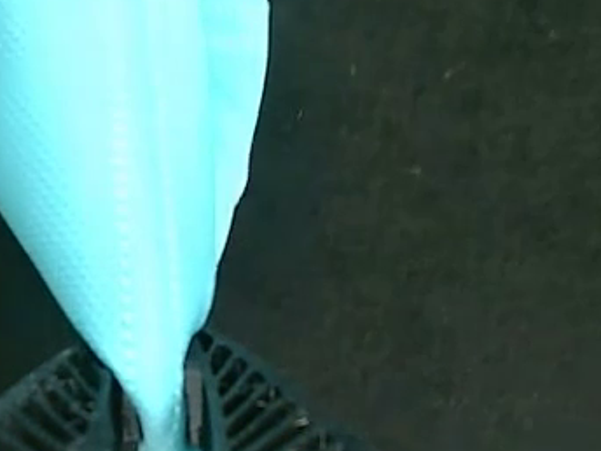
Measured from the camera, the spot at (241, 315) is 21.7 centimeters away.
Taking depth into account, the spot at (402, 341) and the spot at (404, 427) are 2.6 centimeters apart.
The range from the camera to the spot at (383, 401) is 23.2 centimeters.
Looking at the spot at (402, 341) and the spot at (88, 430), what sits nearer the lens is the spot at (88, 430).
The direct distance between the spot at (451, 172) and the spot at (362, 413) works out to 7.2 centimeters.
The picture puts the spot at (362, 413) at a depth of 23.2 centimeters.
